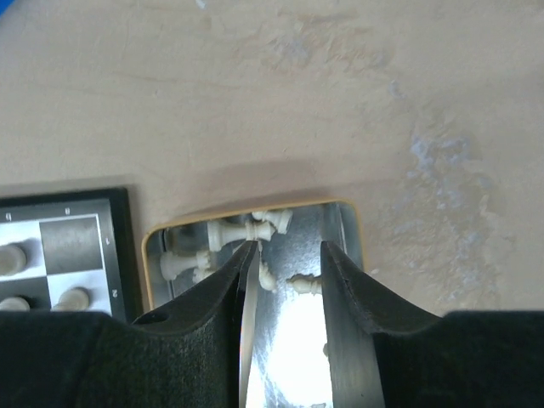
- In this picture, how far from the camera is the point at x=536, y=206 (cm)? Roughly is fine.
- The point at x=536, y=206 sits about 26 centimeters away.
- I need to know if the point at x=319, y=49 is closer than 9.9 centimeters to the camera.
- no
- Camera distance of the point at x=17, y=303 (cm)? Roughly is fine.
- Looks like 21 centimeters.
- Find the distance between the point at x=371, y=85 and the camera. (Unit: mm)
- I'd say 244 millimeters.
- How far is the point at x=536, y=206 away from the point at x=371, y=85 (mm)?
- It comes to 152 millimeters.
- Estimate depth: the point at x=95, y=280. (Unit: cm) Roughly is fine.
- Roughly 22 centimeters.
